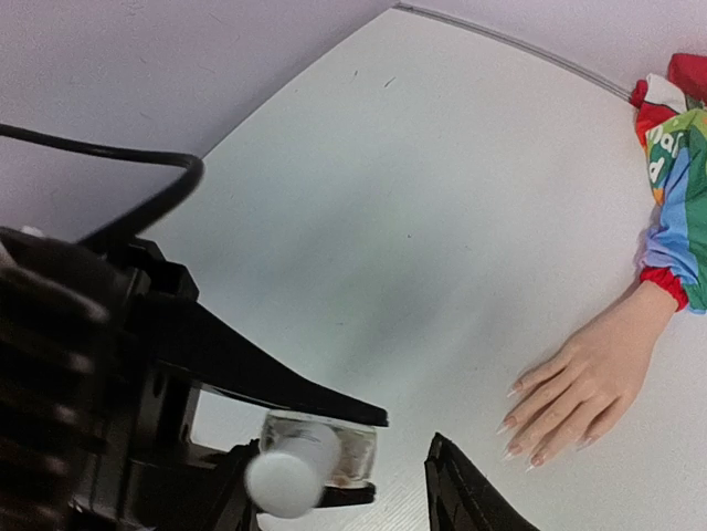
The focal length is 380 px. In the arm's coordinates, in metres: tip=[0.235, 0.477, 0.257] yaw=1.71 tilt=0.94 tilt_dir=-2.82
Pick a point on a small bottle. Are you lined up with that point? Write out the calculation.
Small bottle: pixel (333, 459)
Going straight down, the gripper lands at: (368, 454)
Offset right in the image: about -0.006 m
Offset up in the image: about -0.001 m
Image right, in the arm's axes = (cos(yaw), sin(yaw)) = (cos(1.71), sin(1.71)) = (-0.139, 0.990)
Image up, in the arm's axes = (-sin(yaw), cos(yaw)) = (-0.990, -0.139)
Move = offset right * image right + offset up * image up = -0.006 * (-0.139, 0.990) + (-0.001) * (-0.990, -0.139) = (0.002, -0.006) m
Goal = tip + move = (0.235, 0.477) + (0.002, -0.006) = (0.237, 0.471) m
Distance to move = sqrt(0.002^2 + (-0.006)^2) = 0.006 m
Lined up (within 0.02 m)? 0.006 < 0.02, so yes
